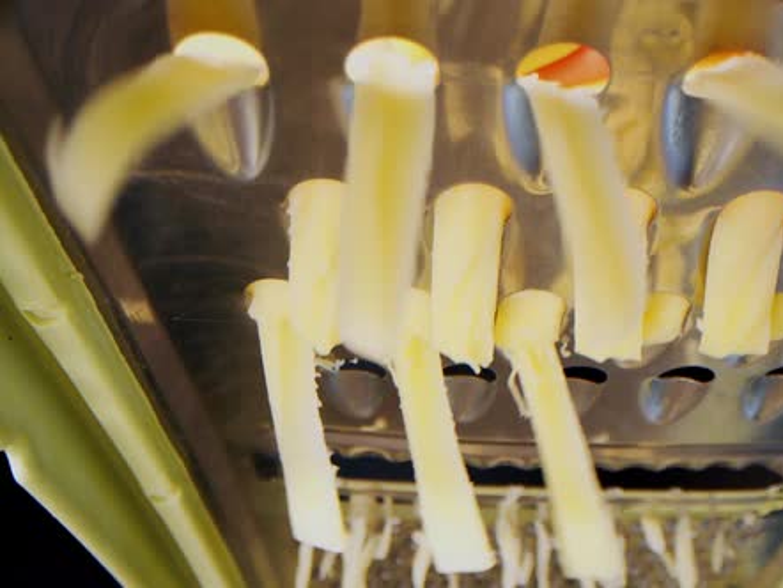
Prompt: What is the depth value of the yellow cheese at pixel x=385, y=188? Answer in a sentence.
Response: Looking through the camera, the yellow cheese at pixel x=385, y=188 is about 10.7 cm away.

